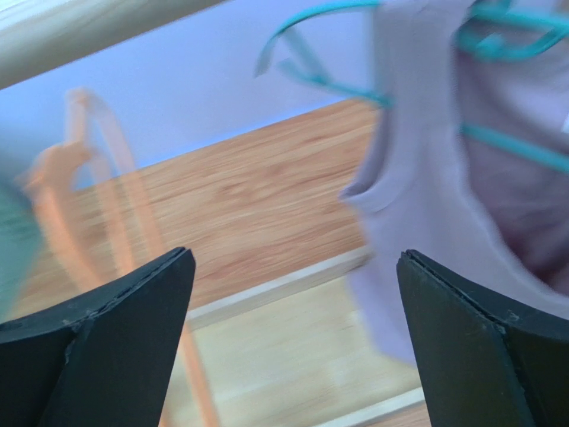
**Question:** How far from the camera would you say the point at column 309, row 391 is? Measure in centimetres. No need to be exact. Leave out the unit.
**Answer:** 57

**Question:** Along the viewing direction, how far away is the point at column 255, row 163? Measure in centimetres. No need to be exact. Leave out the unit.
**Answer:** 85

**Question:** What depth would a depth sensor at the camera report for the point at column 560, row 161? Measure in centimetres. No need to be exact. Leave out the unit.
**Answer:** 25

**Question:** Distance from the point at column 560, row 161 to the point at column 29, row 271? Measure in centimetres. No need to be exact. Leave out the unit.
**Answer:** 95

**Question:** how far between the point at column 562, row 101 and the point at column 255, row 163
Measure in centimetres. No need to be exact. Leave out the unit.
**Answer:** 66

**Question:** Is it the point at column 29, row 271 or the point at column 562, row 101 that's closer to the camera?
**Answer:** point at column 562, row 101

